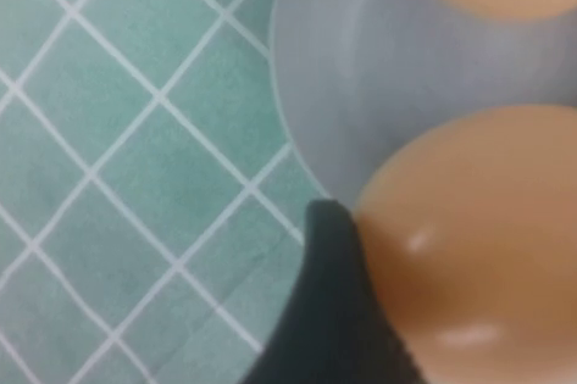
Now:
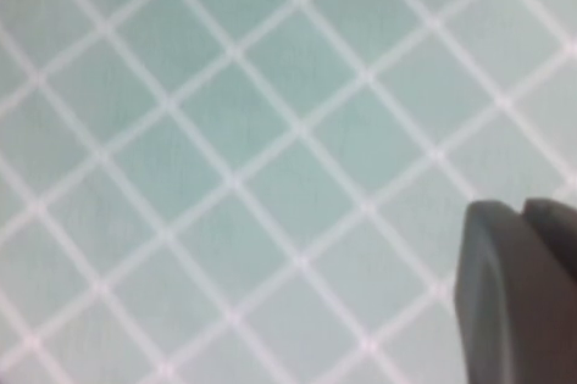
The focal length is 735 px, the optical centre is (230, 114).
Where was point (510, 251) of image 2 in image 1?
on the gripper
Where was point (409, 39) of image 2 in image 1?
out of view
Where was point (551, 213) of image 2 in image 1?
on the gripper
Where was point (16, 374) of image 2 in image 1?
out of view
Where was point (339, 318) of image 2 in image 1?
out of view
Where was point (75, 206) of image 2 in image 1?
out of view
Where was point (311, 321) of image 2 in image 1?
out of view
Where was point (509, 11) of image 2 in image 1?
out of view
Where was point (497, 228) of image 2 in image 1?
on the gripper
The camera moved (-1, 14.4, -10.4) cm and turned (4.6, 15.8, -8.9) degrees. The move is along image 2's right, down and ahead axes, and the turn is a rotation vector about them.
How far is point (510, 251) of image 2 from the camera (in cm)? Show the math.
Same point in image 1: it moves with the camera, so can't triangulate
Depth ~ 9.6 cm
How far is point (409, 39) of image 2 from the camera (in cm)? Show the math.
Same point in image 1: out of view, so can't triangulate
Depth ~ 33.7 cm
